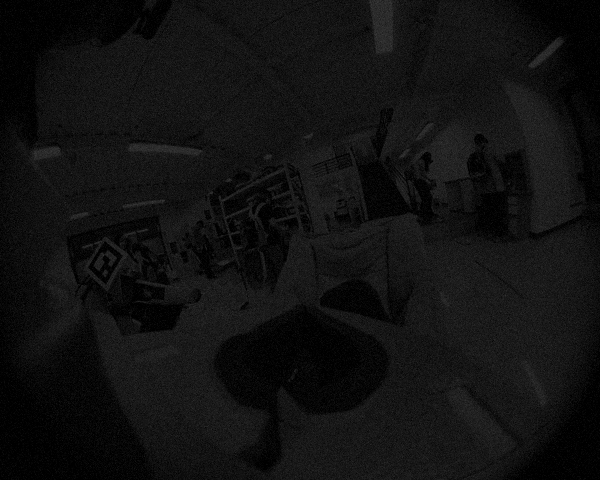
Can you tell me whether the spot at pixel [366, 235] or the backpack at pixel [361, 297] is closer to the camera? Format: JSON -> {"result": "backpack at pixel [361, 297]"}
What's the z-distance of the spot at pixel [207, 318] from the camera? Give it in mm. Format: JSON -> {"result_mm": 1606}
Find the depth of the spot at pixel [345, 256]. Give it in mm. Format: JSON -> {"result_mm": 643}
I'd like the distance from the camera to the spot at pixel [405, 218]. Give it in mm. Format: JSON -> {"result_mm": 540}
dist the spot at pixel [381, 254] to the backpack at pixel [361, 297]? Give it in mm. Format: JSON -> {"result_mm": 252}
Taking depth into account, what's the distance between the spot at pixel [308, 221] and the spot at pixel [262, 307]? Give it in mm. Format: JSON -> {"result_mm": 1786}
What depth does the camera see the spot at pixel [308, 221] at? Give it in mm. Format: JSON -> {"result_mm": 2828}
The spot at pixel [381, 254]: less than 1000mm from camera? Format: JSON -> {"result": true}
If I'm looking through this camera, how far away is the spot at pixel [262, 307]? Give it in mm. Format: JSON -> {"result_mm": 1698}
